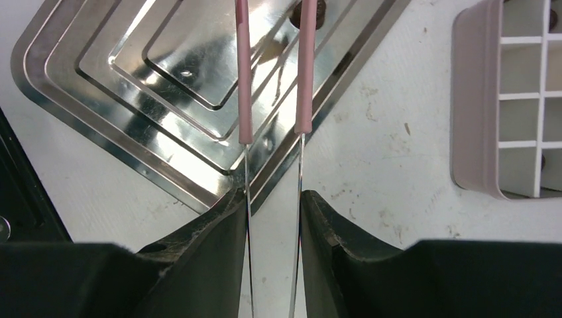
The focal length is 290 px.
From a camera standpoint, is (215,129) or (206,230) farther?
(215,129)

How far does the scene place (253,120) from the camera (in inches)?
10.93

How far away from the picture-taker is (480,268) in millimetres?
32

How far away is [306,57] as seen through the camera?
5.24 inches

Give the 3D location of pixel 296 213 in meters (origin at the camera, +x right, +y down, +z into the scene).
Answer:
(0.006, 0.020, 0.104)

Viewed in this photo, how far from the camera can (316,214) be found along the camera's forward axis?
0.334 ft

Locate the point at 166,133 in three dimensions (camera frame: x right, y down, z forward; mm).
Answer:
(-107, -24, 273)

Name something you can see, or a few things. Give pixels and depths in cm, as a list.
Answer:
- tin (504, 99): 24.0 cm

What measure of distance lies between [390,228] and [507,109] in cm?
15.2

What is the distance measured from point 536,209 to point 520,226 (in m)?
0.02

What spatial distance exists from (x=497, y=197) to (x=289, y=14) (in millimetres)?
247

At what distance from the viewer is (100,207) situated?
0.903 feet

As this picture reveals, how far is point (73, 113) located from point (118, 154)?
55 mm

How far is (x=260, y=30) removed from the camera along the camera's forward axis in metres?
0.27

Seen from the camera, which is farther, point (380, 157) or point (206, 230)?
point (380, 157)

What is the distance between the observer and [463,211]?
29.9cm

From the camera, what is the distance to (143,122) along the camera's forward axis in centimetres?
27.1

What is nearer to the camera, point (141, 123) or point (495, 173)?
point (495, 173)
